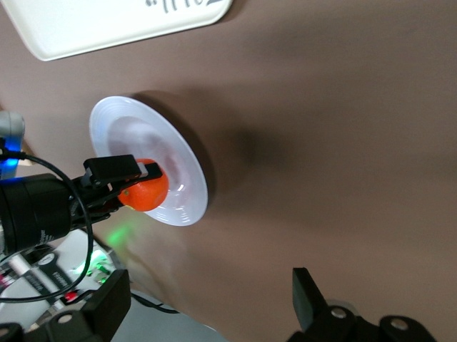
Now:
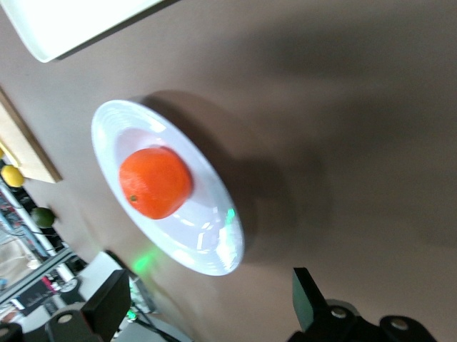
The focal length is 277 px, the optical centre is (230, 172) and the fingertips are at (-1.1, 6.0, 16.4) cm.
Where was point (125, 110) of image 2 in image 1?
[122, 103]
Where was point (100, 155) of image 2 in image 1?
[94, 139]
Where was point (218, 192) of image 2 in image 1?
[191, 161]
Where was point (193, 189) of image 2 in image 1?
[172, 162]
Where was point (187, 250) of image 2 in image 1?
[164, 209]
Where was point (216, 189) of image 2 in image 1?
[190, 159]
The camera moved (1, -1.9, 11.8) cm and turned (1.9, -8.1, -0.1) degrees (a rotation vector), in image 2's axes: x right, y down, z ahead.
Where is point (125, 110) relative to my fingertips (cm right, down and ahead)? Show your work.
In image 1: (122, 103)
Lens distortion: small
Corrected for the turn = (122, 103) rotated by (-1.9, 8.1, 0.1) degrees = (166, 115)
Parallax in x = 166 - 125 = 41 px
Pixels from centre = 166 - 230 = -64 px
Depth = (focal length · move right - pixels from centre · move ahead) / parallax = (277 · 1 - (-64) · 11.8) / 41 = (277 - (-755.2)) / 41 = 1032.2 / 41 = 25.2 cm
Right of the camera = (x - centre x) · depth / focal length = (125 - 230) · 25.2 / 277 = -9.6 cm
Down from the camera = (y - centre y) · depth / focal length = (110 - 172) · 25.2 / 277 = -5.6 cm
From the fingertips = (right, down, depth) - fingertips = (-9.6, -5.6, 25.2) - (-1.1, 6.0, 16.4) = (-8.5, -11.6, 8.8) cm
Is that point where the fingertips would close? no
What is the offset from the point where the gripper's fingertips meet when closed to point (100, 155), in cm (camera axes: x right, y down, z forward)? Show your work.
In image 1: (94, 139)
Lens distortion: small
Corrected for the turn = (94, 139) rotated by (-1.9, 8.1, 0.1) degrees = (140, 150)
Parallax in x = 140 - 100 = 40 px
Pixels from centre = 140 - 230 = -90 px
Depth = (focal length · move right - pixels from centre · move ahead) / parallax = (277 · 1 - (-90) · 11.8) / 40 = (277 - (-1062)) / 40 = 1339 / 40 = 33.5 cm
Right of the camera = (x - centre x) · depth / focal length = (100 - 230) · 33.5 / 277 = -15.7 cm
Down from the camera = (y - centre y) · depth / focal length = (155 - 172) · 33.5 / 277 = -2.1 cm
From the fingertips = (right, down, depth) - fingertips = (-15.7, -2.1, 33.5) - (-1.1, 6.0, 16.4) = (-14.6, -8.1, 17.1) cm
Is that point where the fingertips would close? no
